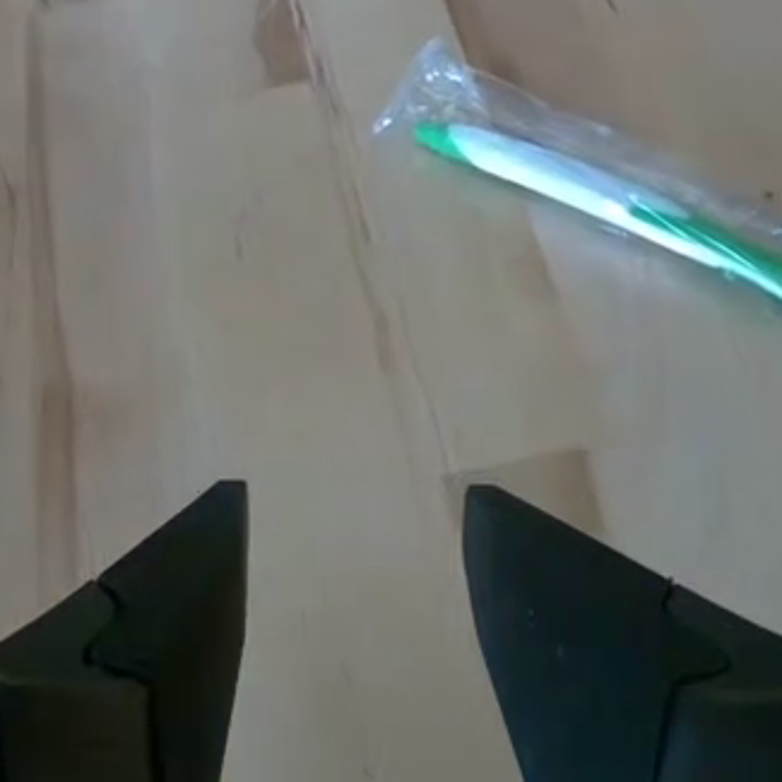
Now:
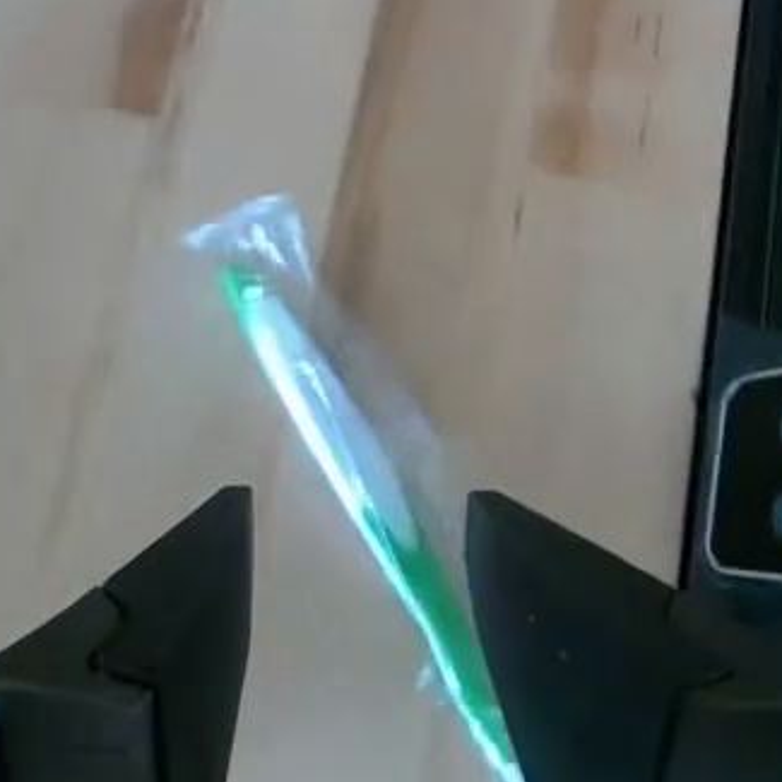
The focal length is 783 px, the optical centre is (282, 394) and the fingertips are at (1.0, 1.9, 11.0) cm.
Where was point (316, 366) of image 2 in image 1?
[527, 148]
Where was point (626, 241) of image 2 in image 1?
out of view
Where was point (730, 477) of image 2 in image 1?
out of view
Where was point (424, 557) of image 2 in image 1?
[700, 220]
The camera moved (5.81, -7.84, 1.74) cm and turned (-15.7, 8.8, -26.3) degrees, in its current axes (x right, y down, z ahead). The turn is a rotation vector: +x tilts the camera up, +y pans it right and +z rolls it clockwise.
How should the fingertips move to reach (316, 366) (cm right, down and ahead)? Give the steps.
Same point in image 1: (527, 148)
Lens distortion: small
With the camera's turn undone = (527, 148) rotated by (15.7, -8.8, 26.3) degrees = (560, 34)
Parallax in y = 34 − 366 = -332 px
Pixels from centre = 34 − 394 = -360 px
Depth = (focal length × move down − pixels from centre × move ahead) / parallax = (783 × (-7.84) − (-360) × 1.74) / (-332) = (-6138.72 − (-626.4)) / (-332) = -5512.32 / (-332) = 16.6 cm
Right of the camera = (x − centre x) × depth / focal length = (316 − 282) × 16.6 / 783 = 0.7 cm
Down from the camera = (y − centre y) × depth / focal length = (366 − 394) × 16.6 / 783 = -0.6 cm
From the fingertips = (right, down, depth) − fingertips = (0.7, -0.6, 16.6) − (1.0, 1.9, 11.0) = (-0.3, -2.5, 5.6) cm
Between the fingers? no
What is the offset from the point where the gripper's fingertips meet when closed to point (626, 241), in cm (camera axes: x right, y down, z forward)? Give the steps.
Same point in image 1: out of view, so can't triangulate
Depth by eye ≈ 18.7 cm
Right of the camera = (x − centre x) × depth / focal length = (626 − 282) × 18.7 / 783 = 8.2 cm
Down from the camera = (y − centre y) × depth / focal length = (241 − 394) × 18.7 / 783 = -3.7 cm
From the fingertips = (right, down, depth) − fingertips = (8.2, -3.7, 18.7) − (1.0, 1.9, 11.0) = (7.2, -5.6, 7.7) cm
Between the fingers? no
